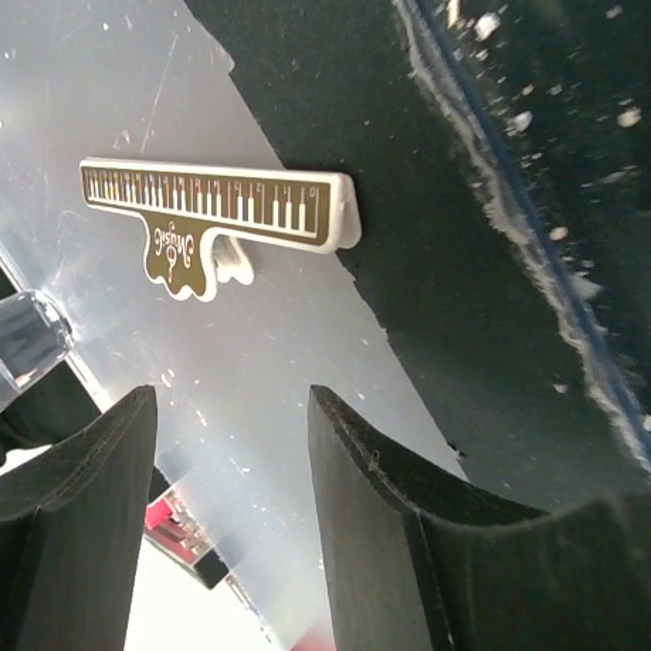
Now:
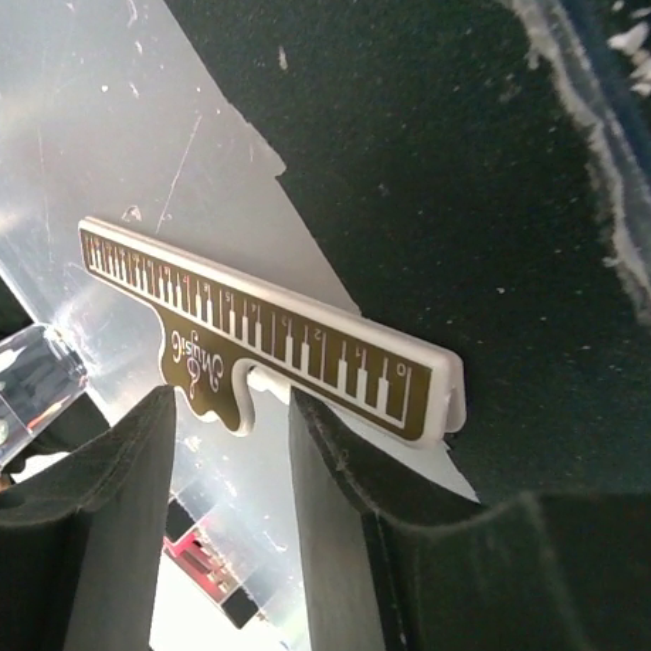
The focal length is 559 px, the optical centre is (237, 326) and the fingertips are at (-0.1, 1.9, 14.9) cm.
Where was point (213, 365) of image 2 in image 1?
[186, 245]
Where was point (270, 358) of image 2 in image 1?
[227, 220]
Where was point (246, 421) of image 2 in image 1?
[211, 282]
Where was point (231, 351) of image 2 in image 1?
[199, 226]
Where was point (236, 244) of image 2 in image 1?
[202, 142]
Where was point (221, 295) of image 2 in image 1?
[192, 183]
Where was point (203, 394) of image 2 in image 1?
[179, 273]
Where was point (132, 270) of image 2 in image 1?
[123, 188]
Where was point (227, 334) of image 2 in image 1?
[196, 213]
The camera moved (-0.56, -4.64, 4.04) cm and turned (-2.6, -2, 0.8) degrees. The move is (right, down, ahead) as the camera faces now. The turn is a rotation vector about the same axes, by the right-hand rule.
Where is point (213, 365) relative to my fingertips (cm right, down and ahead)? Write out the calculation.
In image 1: (186, 245)
Lens distortion: small
With the camera's turn undone = (186, 245) rotated by (2.6, 2, -0.8) degrees = (204, 220)
Shift in y = 220 − 365 = -145 px
Pixels from centre = 220 − 326 = -106 px
Depth = (focal length × move down − pixels from centre × move ahead) / shift = (559 × (-4.64) − (-106) × 4.04) / (-145) = (-2593.76 − (-428.24)) / (-145) = -2165.52 / (-145) = 14.9 cm
Right of the camera = (x − centre x) × depth / focal length = (213 − 237) × 14.9 / 559 = -0.6 cm
Down from the camera = (y − centre y) × depth / focal length = (365 − 326) × 14.9 / 559 = 1.0 cm
Offset = (right, down, depth) − fingertips = (-0.6, 1.0, 14.9) − (-0.1, 1.9, 14.9) = (-0.5, -0.9, 0.0) cm
Between the fingers? maybe
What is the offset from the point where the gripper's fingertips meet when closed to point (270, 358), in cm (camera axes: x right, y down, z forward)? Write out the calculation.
In image 1: (227, 220)
Lens distortion: small
With the camera's turn undone = (227, 220) rotated by (2.6, 2, -0.8) degrees = (245, 193)
Shift in y = 193 − 358 = -165 px
Pixels from centre = 193 − 326 = -133 px
Depth = (focal length × move down − pixels from centre × move ahead) / shift = (559 × (-4.64) − (-133) × 4.04) / (-165) = (-2593.76 − (-537.32)) / (-165) = -2056.44 / (-165) = 12.5 cm
Right of the camera = (x − centre x) × depth / focal length = (270 − 237) × 12.5 / 559 = 0.7 cm
Down from the camera = (y − centre y) × depth / focal length = (358 − 326) × 12.5 / 559 = 0.7 cm
Offset = (right, down, depth) − fingertips = (0.7, 0.7, 12.5) − (-0.1, 1.9, 14.9) = (0.8, -1.2, -2.4) cm
Between the fingers? no
